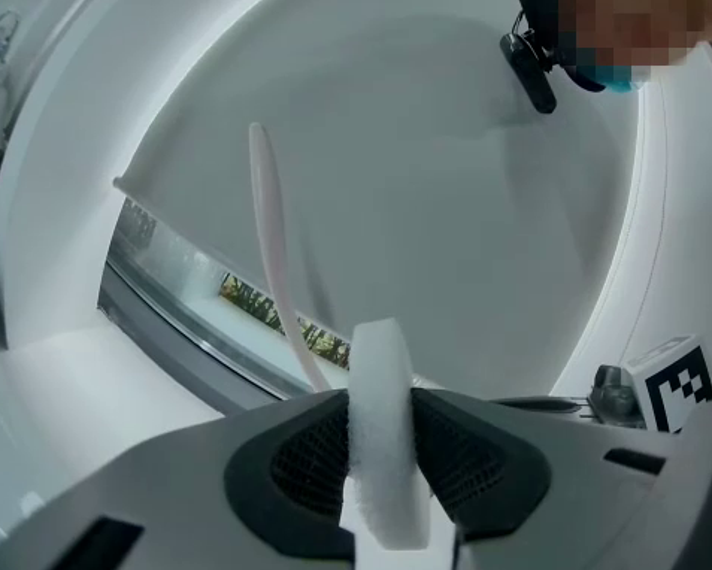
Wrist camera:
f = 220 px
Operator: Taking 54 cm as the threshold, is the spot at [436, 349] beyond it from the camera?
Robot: no
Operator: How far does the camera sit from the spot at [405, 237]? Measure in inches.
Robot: 9.8
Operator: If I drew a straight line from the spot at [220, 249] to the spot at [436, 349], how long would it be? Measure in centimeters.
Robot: 30.2
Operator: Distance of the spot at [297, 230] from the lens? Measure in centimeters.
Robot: 25.7
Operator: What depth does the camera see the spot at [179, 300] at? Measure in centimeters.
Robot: 57.5
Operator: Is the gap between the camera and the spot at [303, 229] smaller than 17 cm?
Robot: no
